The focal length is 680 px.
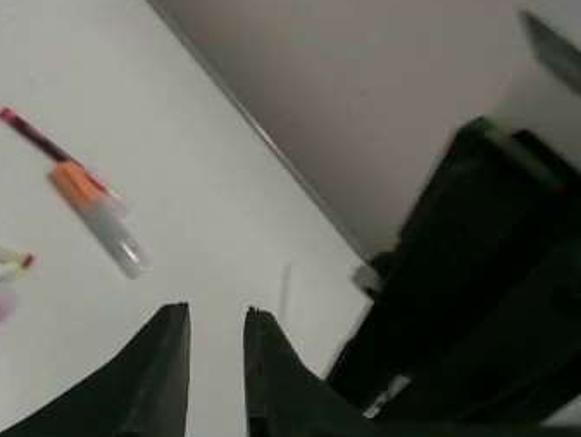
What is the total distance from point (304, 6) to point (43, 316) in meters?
0.56

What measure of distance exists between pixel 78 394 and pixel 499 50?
822mm

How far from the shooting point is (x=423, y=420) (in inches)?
7.40

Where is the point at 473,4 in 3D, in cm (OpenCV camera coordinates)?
(21.4, -25.2, 82.0)

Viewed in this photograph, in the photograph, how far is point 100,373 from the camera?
0.10m

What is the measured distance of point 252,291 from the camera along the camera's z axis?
2.275 ft

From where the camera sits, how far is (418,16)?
847 mm

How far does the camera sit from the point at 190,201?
69.9cm

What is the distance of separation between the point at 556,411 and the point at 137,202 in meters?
0.50

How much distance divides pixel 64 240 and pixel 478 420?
17.05 inches

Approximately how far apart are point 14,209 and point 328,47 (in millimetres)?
507

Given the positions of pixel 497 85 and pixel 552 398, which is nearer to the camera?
pixel 552 398

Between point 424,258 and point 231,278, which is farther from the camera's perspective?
point 231,278

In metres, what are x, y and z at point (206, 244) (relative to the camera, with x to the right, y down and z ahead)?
(-0.086, 0.026, 0.679)

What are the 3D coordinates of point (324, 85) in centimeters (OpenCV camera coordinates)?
(4.5, -17.8, 92.2)

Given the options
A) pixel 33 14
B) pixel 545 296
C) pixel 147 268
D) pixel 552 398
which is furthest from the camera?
pixel 33 14

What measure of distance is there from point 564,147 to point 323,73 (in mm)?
756

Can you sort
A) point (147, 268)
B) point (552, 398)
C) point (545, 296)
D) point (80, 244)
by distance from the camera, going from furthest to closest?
point (147, 268) > point (80, 244) > point (552, 398) > point (545, 296)

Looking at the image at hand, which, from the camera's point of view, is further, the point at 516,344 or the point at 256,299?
the point at 256,299

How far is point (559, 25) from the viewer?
138 millimetres

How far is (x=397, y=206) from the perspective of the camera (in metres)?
0.96

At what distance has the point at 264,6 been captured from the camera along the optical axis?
90.5cm

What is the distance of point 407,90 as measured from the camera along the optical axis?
88.8cm
